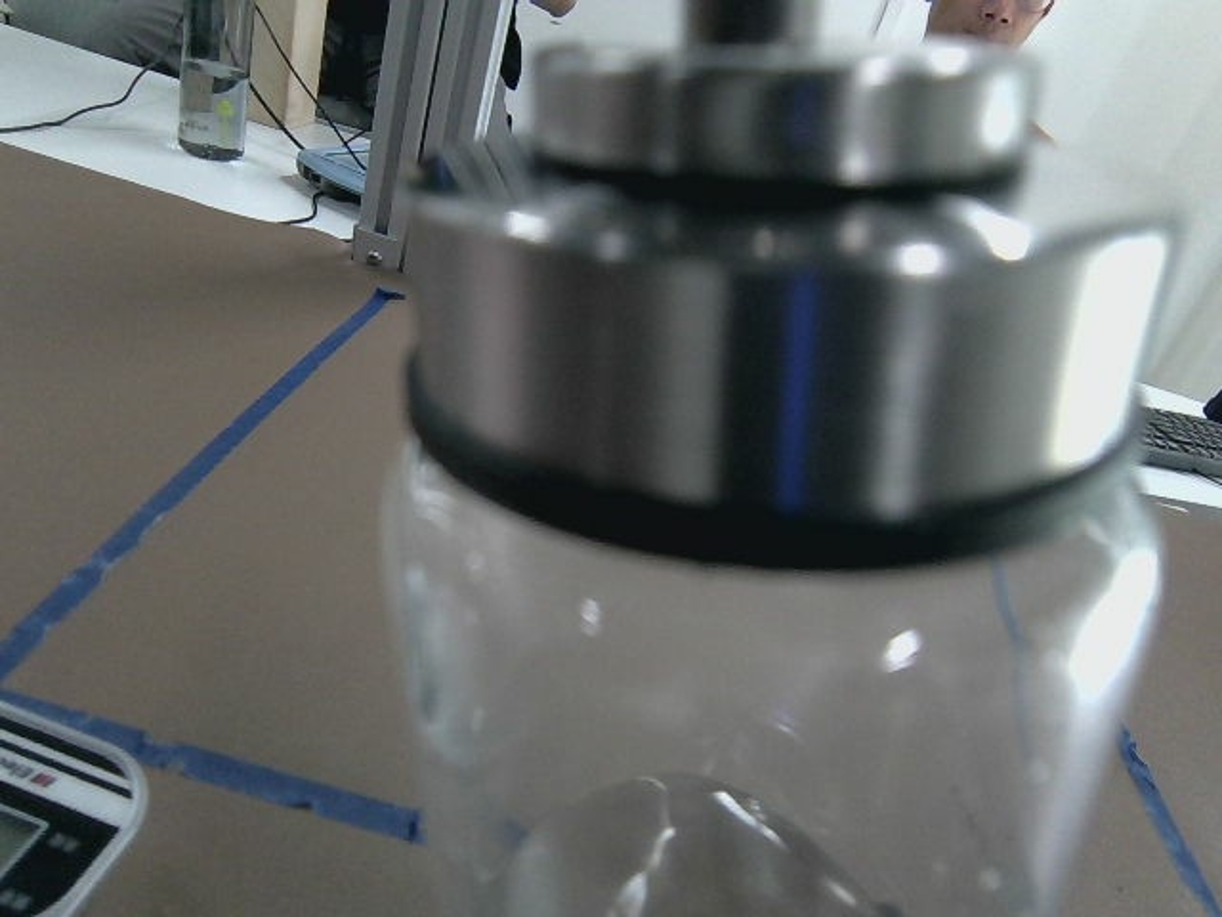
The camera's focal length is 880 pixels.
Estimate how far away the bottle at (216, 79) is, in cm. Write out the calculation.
True size ≈ 7.1 cm
Endpoints: (180, 77), (248, 81)
Size in the image = √((248 − 180)² + (81 − 77)²) = 68 px
Distance = focal length × true size / size in the image = 880 × 7.1 / 68 = 91.9 cm
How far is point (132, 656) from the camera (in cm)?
26.9
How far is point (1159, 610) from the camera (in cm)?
48.0
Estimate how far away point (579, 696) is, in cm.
26.9
